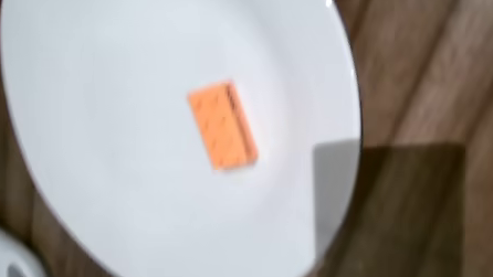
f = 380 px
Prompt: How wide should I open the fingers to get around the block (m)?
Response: 0.021 meters

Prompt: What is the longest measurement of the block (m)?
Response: 0.037 meters

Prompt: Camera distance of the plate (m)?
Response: 0.181 meters

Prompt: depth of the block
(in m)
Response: 0.159 meters

